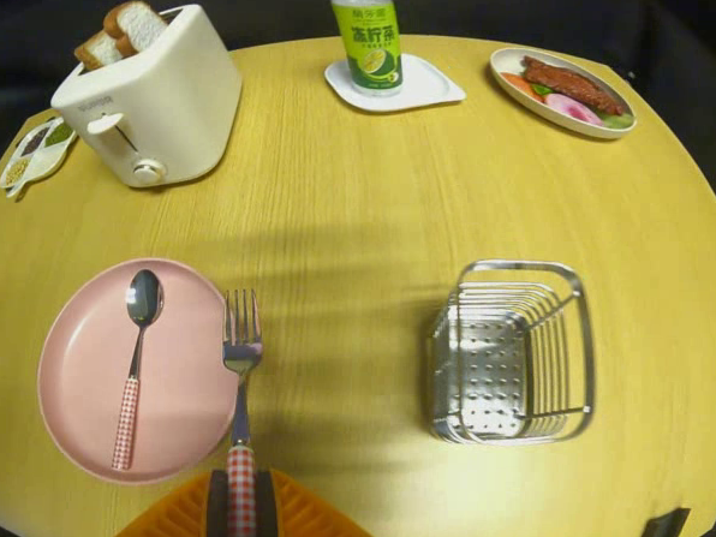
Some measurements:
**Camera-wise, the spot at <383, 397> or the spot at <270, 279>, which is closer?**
The spot at <383, 397>.

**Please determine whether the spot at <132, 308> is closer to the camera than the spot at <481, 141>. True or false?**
True.

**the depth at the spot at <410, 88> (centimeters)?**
41.9cm.

